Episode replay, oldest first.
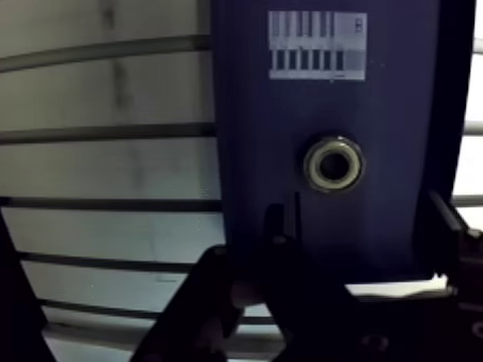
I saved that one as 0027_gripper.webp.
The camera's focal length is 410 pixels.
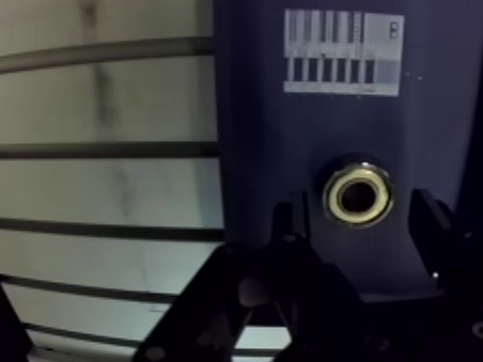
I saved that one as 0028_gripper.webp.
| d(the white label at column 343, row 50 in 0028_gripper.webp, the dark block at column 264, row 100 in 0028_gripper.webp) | 4.0 centimetres |
